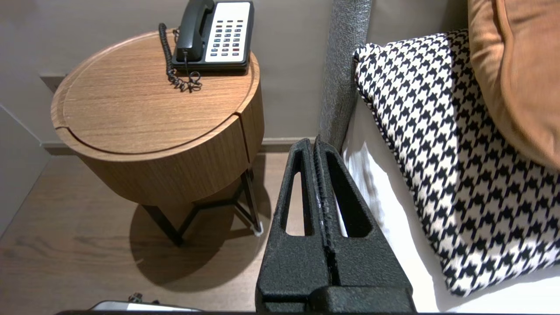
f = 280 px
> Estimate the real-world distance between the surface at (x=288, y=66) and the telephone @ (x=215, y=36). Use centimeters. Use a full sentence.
The estimated distance from the telephone @ (x=215, y=36) to the surface at (x=288, y=66) is 27.8cm.
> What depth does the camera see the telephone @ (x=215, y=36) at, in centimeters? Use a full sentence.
Relative to the camera, the telephone @ (x=215, y=36) sits at a depth of 58.5cm.
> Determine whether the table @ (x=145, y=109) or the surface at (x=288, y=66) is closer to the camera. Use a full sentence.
Of the table @ (x=145, y=109) and the surface at (x=288, y=66), the lower depth value goes to the table @ (x=145, y=109).
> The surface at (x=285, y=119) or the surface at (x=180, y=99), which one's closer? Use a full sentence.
Measured from the camera, the closer of the surface at (x=180, y=99) and the surface at (x=285, y=119) is the surface at (x=180, y=99).
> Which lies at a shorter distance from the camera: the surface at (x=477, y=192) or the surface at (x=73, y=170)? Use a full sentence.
Between the surface at (x=477, y=192) and the surface at (x=73, y=170), the lens is nearest to the surface at (x=477, y=192).
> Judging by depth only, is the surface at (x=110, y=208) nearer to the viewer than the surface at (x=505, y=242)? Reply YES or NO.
NO
